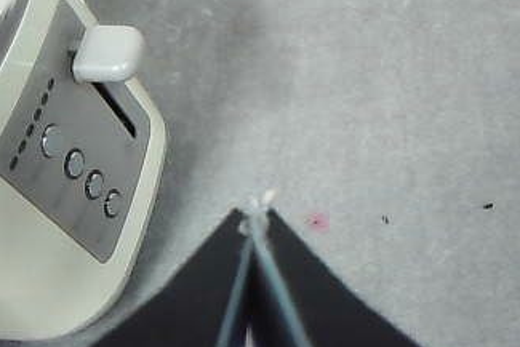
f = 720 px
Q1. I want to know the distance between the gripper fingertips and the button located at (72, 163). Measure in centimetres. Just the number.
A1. 20.0

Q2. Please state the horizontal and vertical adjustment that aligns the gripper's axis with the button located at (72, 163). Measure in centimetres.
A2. 8.4 to the left, then 7.5 down

